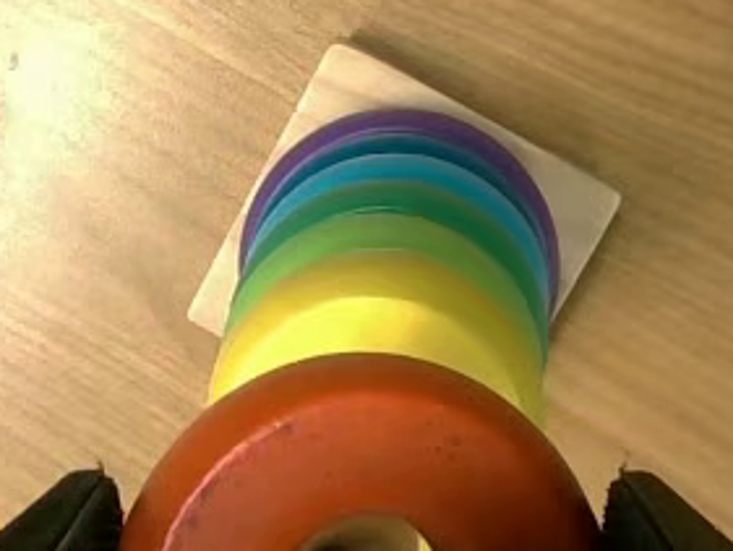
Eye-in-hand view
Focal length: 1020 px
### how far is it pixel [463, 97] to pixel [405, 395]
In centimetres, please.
19.3 centimeters

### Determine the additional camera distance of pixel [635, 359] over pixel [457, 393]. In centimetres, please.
19.5 centimeters

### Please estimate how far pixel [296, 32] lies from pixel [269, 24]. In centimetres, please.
0.7 centimeters

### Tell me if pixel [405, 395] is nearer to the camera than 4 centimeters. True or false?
false

